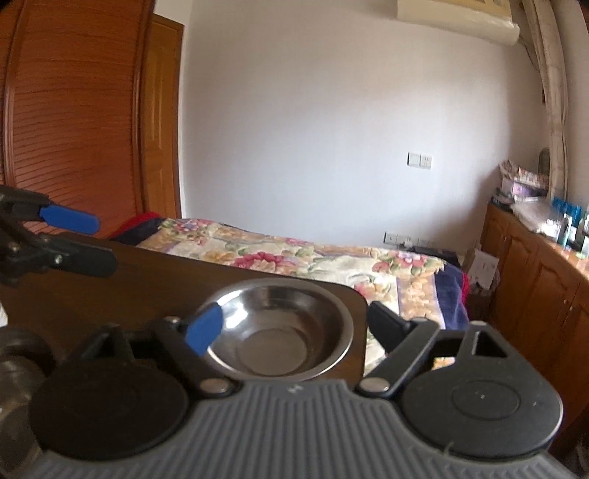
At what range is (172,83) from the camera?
1.658 m

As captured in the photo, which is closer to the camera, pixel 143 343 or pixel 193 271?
pixel 143 343

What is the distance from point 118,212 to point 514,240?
1.961 meters

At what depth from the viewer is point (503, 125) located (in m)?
1.267

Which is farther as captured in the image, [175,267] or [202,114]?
[202,114]

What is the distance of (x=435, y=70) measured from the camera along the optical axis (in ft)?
4.265

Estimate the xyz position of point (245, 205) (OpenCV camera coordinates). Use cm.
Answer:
(-39.3, -30.1, 202.4)

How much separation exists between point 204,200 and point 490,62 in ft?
7.728

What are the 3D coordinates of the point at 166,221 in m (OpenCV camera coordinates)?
(-0.664, -0.120, 1.277)

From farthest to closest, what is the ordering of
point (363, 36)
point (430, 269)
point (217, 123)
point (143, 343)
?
point (217, 123), point (363, 36), point (430, 269), point (143, 343)

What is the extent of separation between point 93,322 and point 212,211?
6.538 feet

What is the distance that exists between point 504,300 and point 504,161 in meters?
0.882

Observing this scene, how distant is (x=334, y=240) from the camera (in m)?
1.923

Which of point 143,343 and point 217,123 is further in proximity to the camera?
point 217,123

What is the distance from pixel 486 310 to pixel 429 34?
173.0cm

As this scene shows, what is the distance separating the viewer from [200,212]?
2.168 m

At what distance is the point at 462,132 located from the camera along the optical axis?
1393mm

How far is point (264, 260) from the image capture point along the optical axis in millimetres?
1112

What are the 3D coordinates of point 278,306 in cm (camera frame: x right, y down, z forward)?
(-1.7, 5.0, 22.5)

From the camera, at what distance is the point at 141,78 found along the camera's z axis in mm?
943

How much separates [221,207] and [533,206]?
2127 millimetres

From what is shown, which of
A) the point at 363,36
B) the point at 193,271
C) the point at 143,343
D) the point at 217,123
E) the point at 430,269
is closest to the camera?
the point at 143,343

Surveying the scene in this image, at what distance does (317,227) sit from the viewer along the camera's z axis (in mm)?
1927
